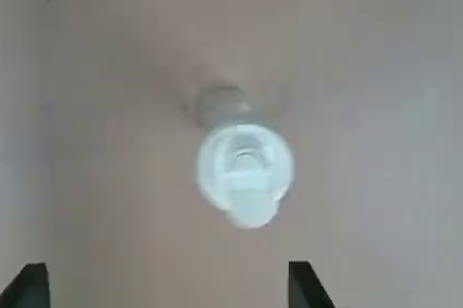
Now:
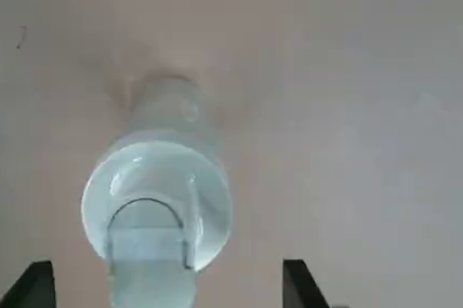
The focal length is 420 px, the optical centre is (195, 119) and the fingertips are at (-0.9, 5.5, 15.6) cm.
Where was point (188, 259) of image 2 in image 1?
[273, 191]
